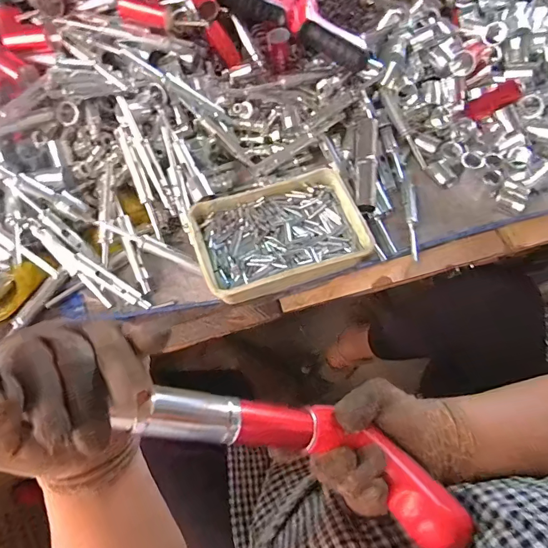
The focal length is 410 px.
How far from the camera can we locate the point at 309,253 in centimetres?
50.1

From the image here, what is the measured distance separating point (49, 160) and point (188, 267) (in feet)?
0.755

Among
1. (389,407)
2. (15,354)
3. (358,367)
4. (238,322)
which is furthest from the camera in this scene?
(358,367)

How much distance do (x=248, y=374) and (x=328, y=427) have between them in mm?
674

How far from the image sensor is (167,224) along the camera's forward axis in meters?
0.524

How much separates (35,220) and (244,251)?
255mm

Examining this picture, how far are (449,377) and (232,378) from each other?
0.427 meters

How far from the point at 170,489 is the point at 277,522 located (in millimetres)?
345

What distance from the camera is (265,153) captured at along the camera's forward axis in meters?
0.590

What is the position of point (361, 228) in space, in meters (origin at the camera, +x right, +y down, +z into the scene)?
(0.107, -0.055, 0.497)

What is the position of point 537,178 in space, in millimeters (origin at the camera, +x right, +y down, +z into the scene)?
(337, -122, 519)

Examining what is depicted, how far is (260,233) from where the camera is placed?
1.682 ft

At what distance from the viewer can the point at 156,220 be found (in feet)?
1.713

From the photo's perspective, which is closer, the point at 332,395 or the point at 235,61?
the point at 235,61

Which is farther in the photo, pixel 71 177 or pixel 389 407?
pixel 71 177

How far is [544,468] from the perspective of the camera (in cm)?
32.0

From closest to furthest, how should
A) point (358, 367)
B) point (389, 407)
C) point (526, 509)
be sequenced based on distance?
point (526, 509) < point (389, 407) < point (358, 367)

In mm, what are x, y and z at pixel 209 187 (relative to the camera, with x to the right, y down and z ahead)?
(-83, -111, 523)

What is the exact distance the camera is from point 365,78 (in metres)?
0.606

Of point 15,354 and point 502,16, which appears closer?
point 15,354

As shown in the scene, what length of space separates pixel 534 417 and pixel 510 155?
0.358 metres

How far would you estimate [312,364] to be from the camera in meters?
0.979

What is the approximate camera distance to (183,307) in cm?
49.0
